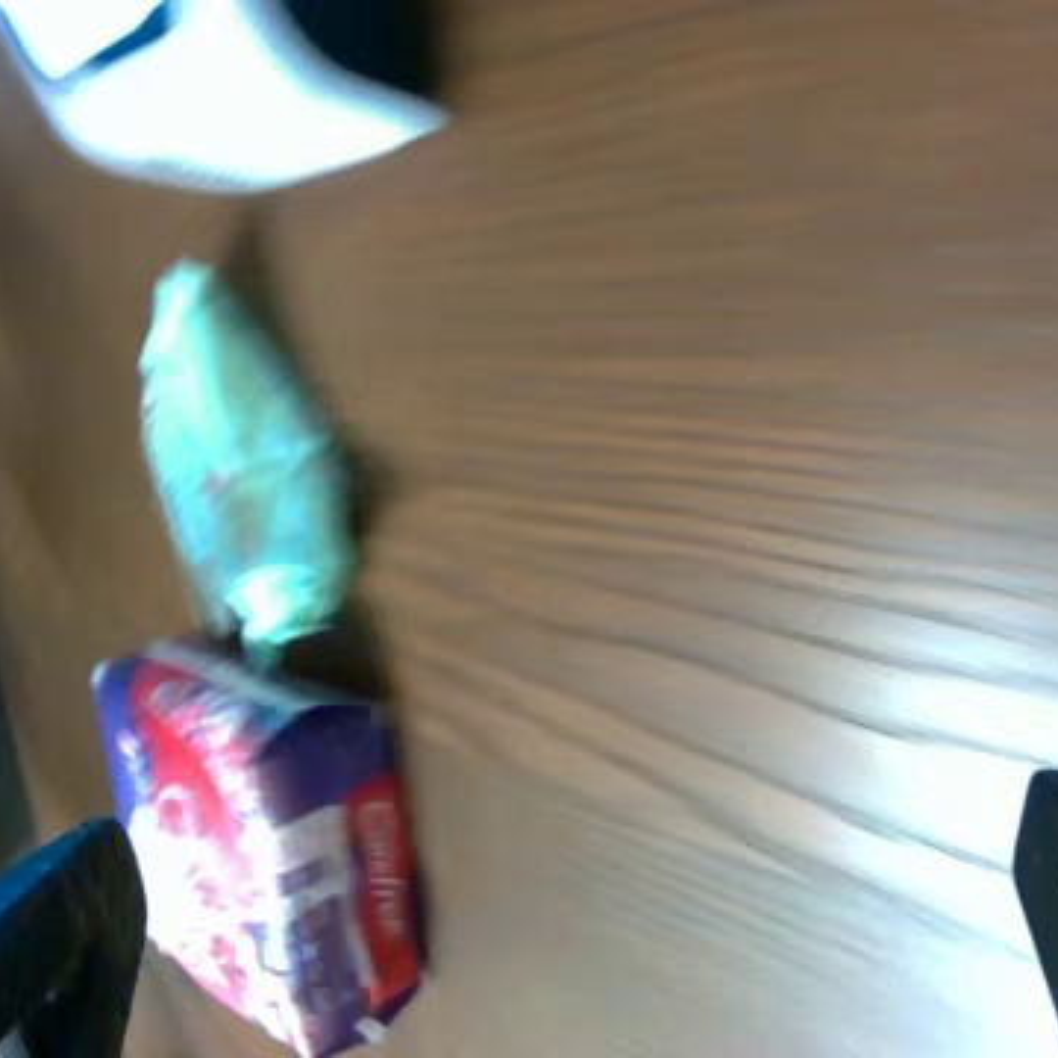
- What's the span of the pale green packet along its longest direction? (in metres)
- 0.124 m
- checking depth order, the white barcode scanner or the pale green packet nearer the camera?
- the white barcode scanner
